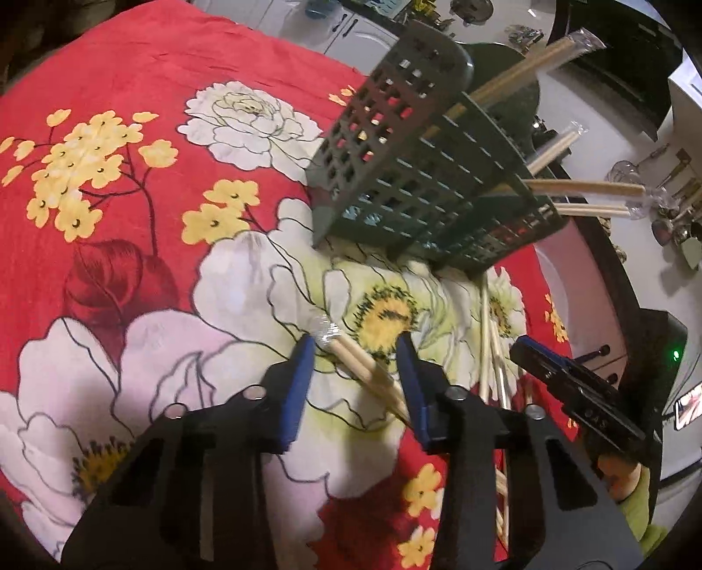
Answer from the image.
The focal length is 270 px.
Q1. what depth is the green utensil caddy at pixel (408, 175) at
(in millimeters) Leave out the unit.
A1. 115

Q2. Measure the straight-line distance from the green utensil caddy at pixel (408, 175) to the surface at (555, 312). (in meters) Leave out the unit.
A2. 0.424

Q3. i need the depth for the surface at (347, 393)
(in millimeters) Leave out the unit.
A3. 112

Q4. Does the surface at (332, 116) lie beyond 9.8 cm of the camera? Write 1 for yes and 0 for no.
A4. 1

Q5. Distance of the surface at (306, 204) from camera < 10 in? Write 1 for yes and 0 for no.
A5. 1

